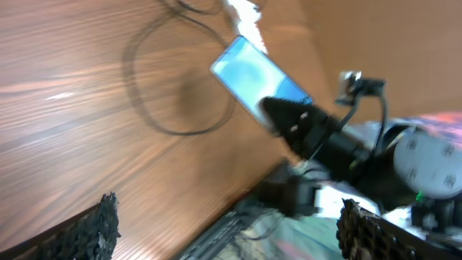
[request] What's the remaining forward stroke to the phone near <249, 74>? In centimetres, please.
[reply] 28.8 cm.
[request] Measure the sideways offset of the phone near <249, 74> from the jaws. In centimetres, please.
[reply] Right 2.7 cm.
